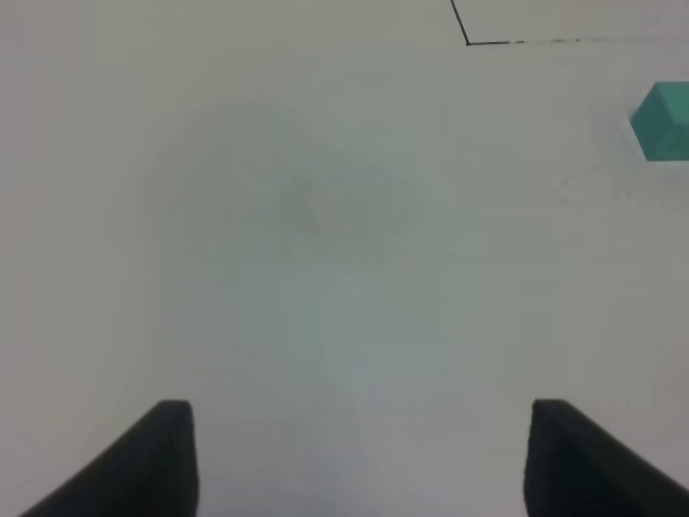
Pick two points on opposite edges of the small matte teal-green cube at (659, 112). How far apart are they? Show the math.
Real span ≈ 5.4 cm
Endpoints: (659, 83), (659, 161)
Span in the image = 161 − 83 = 78 px
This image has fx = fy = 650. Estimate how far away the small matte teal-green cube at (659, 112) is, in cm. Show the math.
Depth = focal length × real span ÷ span in the image = 650 × 5.4 ÷ 78 = 45.0 cm
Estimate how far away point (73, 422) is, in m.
0.344
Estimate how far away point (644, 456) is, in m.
0.358
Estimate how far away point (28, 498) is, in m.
0.323
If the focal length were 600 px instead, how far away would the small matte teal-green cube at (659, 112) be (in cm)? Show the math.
Depth = focal length × real span ÷ span in the image = 600 × 5.4 ÷ 78 = 41.5 cm
